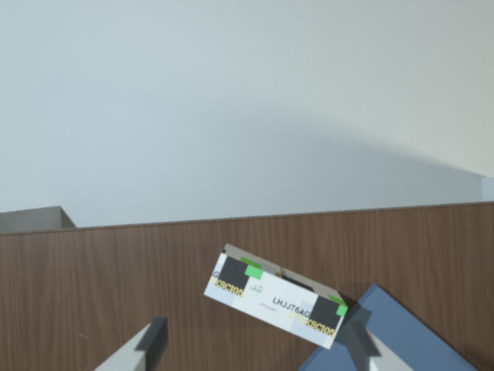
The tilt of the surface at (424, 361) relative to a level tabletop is 0 deg.
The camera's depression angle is 88 deg.
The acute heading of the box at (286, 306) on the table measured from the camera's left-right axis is 23 deg.
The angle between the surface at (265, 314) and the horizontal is 0 deg.
